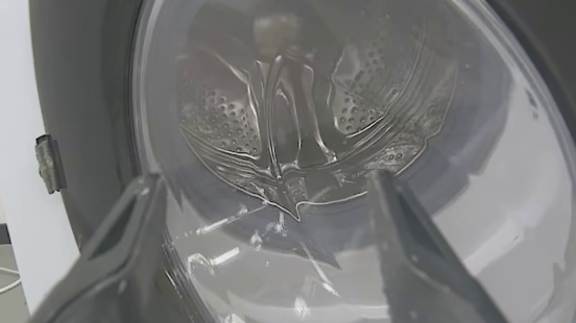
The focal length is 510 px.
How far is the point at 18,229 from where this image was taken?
0.468 metres

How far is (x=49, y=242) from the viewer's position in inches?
18.69

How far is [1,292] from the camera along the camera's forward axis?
3.235ft

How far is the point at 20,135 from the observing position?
428 mm

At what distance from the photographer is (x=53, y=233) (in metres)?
0.471

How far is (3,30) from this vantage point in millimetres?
396
